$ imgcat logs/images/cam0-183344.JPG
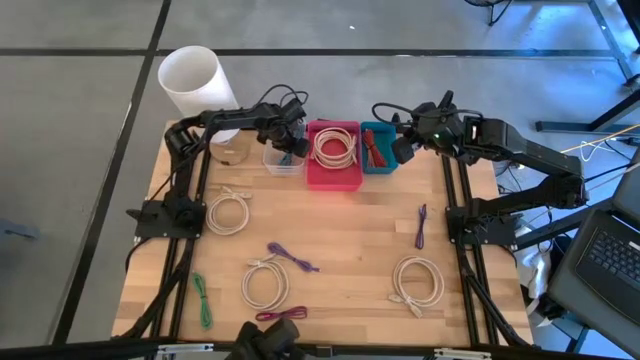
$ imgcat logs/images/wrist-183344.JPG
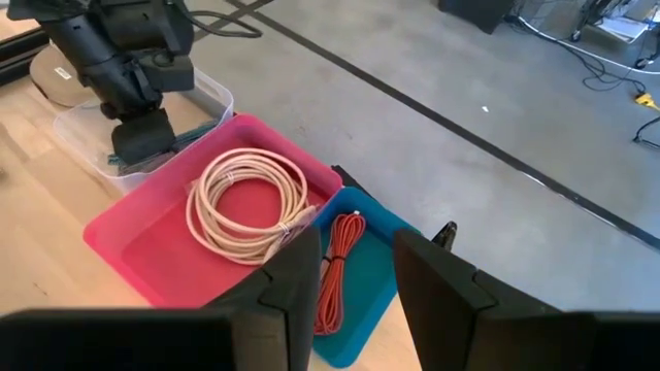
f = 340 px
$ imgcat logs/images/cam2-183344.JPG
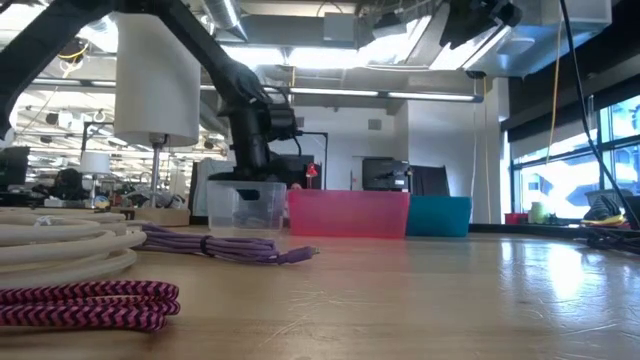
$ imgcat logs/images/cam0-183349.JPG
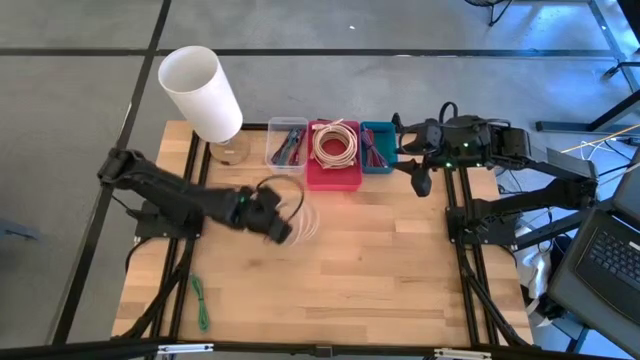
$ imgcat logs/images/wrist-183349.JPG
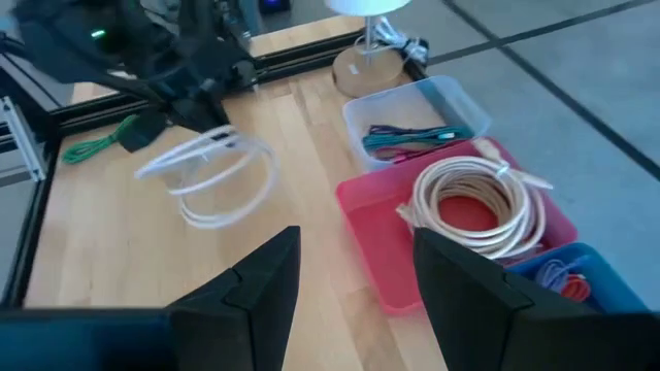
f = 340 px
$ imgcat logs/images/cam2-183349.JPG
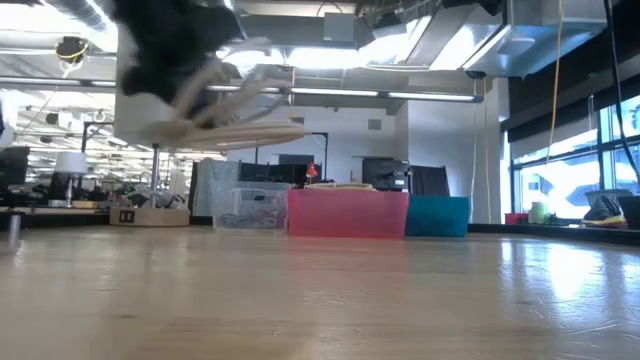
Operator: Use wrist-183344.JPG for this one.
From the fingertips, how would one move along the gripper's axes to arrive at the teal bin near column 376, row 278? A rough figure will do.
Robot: right 5 centimetres, down 21 centimetres, forward 27 centimetres
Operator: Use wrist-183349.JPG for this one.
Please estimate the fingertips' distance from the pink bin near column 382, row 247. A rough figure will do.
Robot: roughly 38 centimetres
